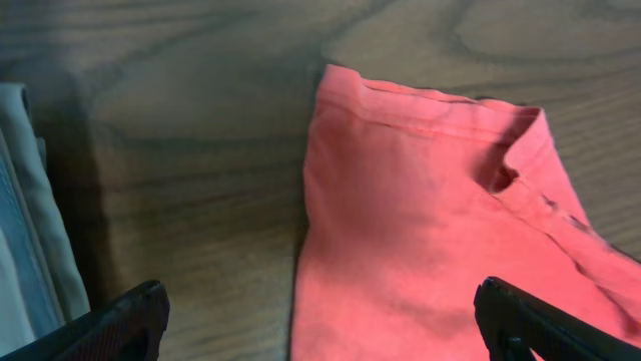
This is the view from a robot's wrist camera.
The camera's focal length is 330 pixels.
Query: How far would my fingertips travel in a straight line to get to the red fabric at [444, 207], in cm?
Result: 10.0
